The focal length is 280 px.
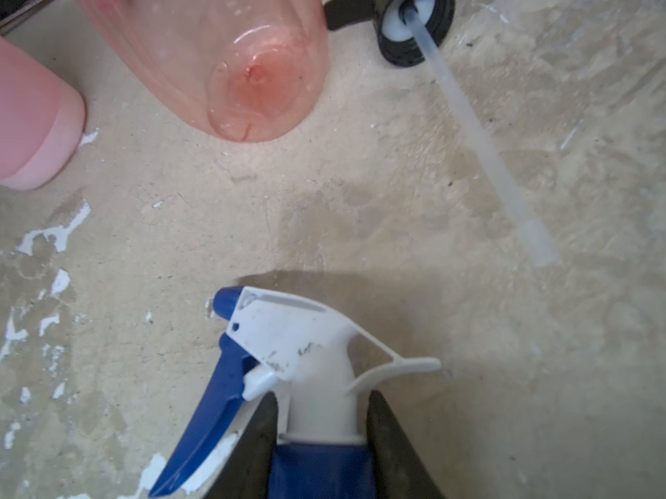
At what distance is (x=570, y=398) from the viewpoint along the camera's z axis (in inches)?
3.70

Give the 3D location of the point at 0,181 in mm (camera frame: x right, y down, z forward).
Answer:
(-222, -43, 175)

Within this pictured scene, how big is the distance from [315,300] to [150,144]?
0.478 feet

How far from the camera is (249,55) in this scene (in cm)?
16.7

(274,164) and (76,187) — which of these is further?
(76,187)

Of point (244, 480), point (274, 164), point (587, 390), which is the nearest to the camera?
point (244, 480)

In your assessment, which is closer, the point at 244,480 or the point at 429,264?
the point at 244,480

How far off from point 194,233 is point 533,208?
0.15 metres

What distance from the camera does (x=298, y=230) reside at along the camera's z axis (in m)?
0.13

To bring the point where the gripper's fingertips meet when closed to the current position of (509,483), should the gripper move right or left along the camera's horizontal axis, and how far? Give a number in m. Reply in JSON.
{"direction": "right", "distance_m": 0.060}

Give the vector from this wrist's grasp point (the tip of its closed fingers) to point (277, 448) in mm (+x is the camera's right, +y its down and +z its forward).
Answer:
(-11, -2, -22)

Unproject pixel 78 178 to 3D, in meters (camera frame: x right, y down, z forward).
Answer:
(-0.175, -0.046, 0.183)

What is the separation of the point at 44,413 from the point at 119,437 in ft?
0.18

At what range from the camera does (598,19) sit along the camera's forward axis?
0.12 meters

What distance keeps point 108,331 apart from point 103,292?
2.2 cm

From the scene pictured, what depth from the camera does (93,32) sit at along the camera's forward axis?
222 millimetres

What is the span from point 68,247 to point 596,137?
27.6 cm

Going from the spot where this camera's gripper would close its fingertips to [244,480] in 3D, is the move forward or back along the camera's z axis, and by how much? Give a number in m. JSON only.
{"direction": "back", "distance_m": 0.035}

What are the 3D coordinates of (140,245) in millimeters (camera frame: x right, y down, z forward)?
(-110, -2, 155)

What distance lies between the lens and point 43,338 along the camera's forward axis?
157mm

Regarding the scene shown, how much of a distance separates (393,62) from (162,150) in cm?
14.1

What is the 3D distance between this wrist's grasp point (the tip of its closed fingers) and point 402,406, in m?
0.03

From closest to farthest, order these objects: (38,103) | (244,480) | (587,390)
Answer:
(244,480) → (587,390) → (38,103)

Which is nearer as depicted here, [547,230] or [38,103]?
[547,230]

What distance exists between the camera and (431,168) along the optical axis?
0.405 feet

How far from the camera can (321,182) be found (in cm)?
13.5

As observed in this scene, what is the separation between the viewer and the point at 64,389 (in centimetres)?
14.4
